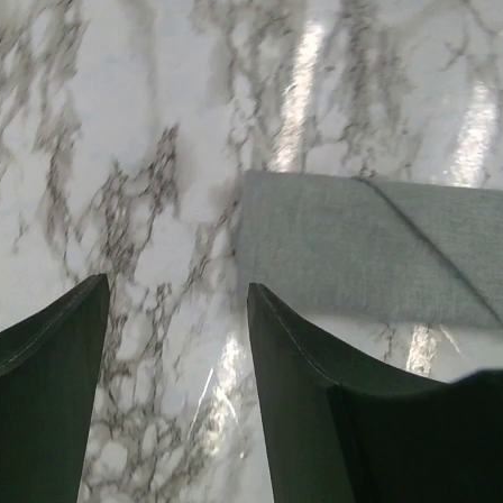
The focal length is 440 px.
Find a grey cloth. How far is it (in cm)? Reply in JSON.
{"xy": [387, 250], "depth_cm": 28.2}
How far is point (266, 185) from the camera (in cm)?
29.0
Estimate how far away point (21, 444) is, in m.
0.08
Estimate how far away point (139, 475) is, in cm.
32.3
